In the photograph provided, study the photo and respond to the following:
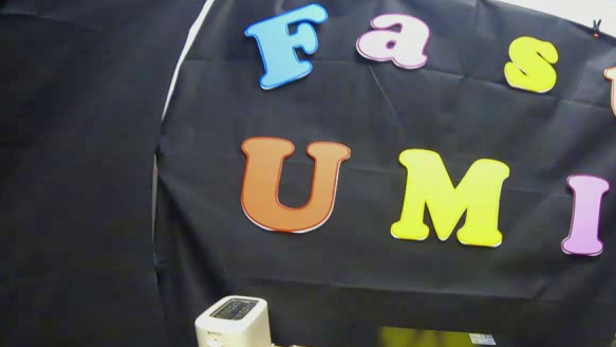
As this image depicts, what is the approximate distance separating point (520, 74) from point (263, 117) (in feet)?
2.614

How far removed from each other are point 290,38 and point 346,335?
107.5 cm

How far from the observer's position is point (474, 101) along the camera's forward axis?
0.903m

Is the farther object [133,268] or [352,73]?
[352,73]

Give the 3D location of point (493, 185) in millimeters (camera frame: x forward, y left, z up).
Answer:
(844, -514, -22)

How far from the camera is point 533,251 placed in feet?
2.539

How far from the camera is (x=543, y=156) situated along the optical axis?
2.678 ft

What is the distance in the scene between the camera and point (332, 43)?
1.045 metres

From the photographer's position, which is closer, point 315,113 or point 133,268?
point 133,268

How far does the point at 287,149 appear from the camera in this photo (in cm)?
100.6

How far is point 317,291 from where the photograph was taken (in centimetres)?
90.9

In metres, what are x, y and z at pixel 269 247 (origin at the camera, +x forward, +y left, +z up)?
(0.954, 0.115, -0.231)

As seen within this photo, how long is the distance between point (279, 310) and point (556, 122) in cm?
106.0

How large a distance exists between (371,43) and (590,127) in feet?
2.449

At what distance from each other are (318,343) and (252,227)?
42.9 centimetres

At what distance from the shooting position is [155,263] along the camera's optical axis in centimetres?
92.8

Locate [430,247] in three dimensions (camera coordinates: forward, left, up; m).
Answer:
(0.864, -0.336, -0.228)

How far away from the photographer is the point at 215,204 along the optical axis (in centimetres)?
97.8

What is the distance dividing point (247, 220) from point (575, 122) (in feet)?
3.414

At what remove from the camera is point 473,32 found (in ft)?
3.079
